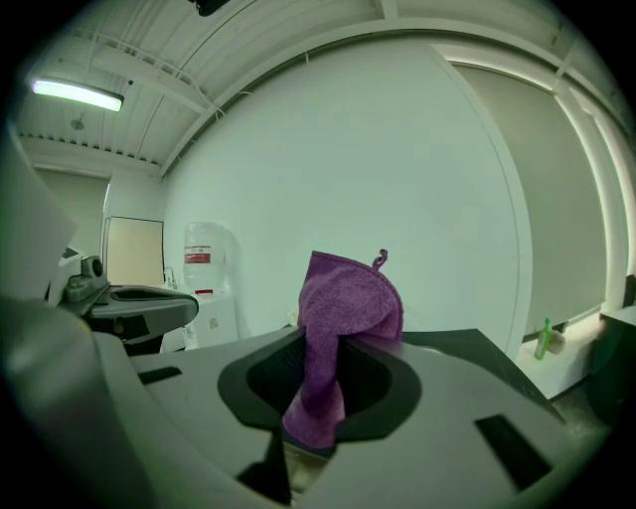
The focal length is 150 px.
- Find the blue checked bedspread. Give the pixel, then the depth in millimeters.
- no blue checked bedspread visible
- Does the gap between the lens and the cloth exceed 200 millimetres? Yes or no?
- no
- From this vantage point, how far off is the point at (322, 180) in millimeters?
- 675 millimetres
